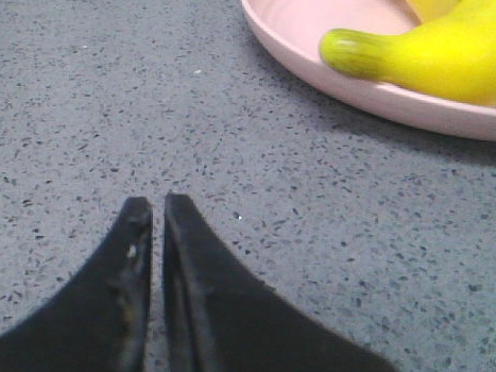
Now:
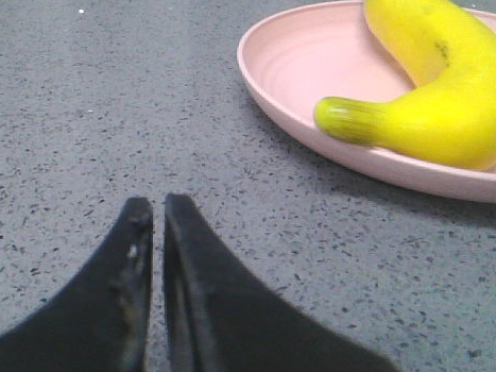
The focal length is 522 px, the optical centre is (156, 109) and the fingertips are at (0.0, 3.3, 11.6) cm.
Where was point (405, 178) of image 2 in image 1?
[409, 115]
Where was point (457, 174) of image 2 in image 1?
[464, 110]
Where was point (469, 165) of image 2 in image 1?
[478, 100]
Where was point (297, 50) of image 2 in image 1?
out of view
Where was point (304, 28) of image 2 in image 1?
out of view
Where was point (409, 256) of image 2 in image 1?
[410, 193]
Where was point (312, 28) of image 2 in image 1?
out of view
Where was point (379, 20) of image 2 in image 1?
out of view
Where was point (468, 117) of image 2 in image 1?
[480, 50]
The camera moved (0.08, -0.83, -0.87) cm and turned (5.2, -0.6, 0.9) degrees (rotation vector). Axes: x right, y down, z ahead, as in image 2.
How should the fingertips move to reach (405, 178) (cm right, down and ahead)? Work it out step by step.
Same point in image 1: (409, 115)
Lens distortion: small
With the camera's turn undone = (409, 115) rotated by (-5.2, 0.6, -0.9) degrees = (417, 159)
Shift in y = 159 - 178 = -19 px
Pixels from centre = 159 - 109 = 50 px
Depth = (focal length * move down - pixels from centre * move ahead) / shift = (522 * (-0.83) - 50 * (-0.87)) / (-19) = (-433.26 - (-43.5)) / (-19) = -389.76 / (-19) = 20.5 cm
Right of the camera: about 9.6 cm
Down from the camera: about 2.7 cm
Offset = (right, down, depth) - fingertips = (9.6, 2.7, 20.5) - (0.0, 3.3, 11.6) = (9.6, -0.6, 8.9) cm
Between the fingers? no
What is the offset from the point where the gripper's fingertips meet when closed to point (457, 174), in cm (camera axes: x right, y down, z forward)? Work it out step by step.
Same point in image 1: (464, 110)
Lens distortion: small
With the camera's turn undone = (464, 110) rotated by (-5.2, 0.6, -0.9) degrees = (473, 153)
Shift in y = 153 - 174 = -21 px
Pixels from centre = 153 - 109 = 44 px
Depth = (focal length * move down - pixels from centre * move ahead) / shift = (522 * (-0.83) - 44 * (-0.87)) / (-21) = (-433.26 - (-38.28)) / (-21) = -394.98 / (-21) = 18.8 cm
Right of the camera = (x - centre x) * depth / focal length = (457 - 156) * 18.8 / 522 = 10.8 cm
Down from the camera = (y - centre y) * depth / focal length = (174 - 109) * 18.8 / 522 = 2.3 cm
Offset = (right, down, depth) - fingertips = (10.8, 2.3, 18.8) - (0.0, 3.3, 11.6) = (10.8, -1.0, 7.2) cm
Between the fingers? no
